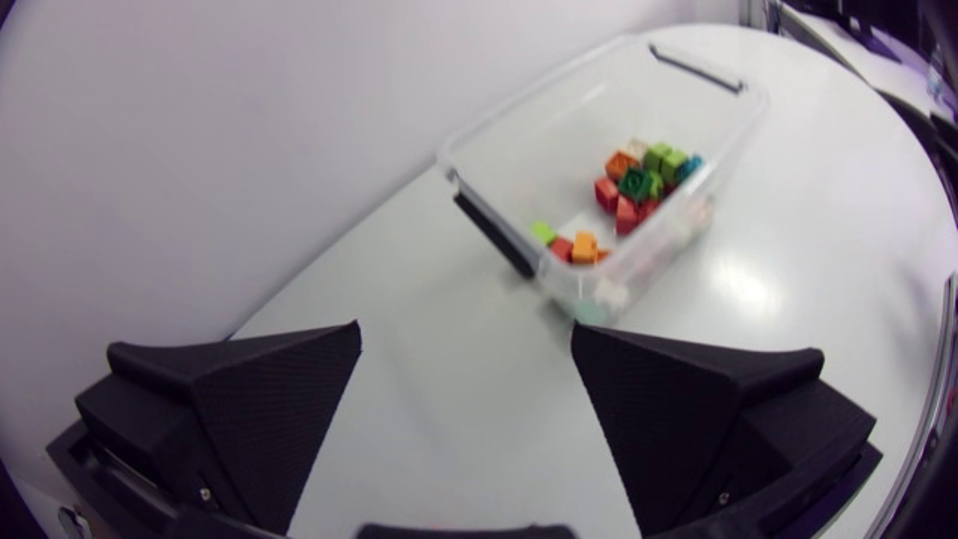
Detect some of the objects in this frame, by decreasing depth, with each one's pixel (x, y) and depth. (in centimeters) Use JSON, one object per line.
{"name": "orange toy block", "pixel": [620, 162], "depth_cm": 37.6}
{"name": "green toy block", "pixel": [541, 231], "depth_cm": 37.4}
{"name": "red toy block", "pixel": [606, 192], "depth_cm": 37.4}
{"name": "green toy block", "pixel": [630, 183], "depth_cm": 35.7}
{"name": "red toy block", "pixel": [562, 247], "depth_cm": 35.3}
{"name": "green toy block", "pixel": [654, 154], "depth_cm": 35.0}
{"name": "red toy block", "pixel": [627, 217], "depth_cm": 34.6}
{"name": "orange toy block", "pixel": [584, 250], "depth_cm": 33.6}
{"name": "clear plastic container", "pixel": [539, 154], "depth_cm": 33.5}
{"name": "green toy block", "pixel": [675, 159], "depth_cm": 33.2}

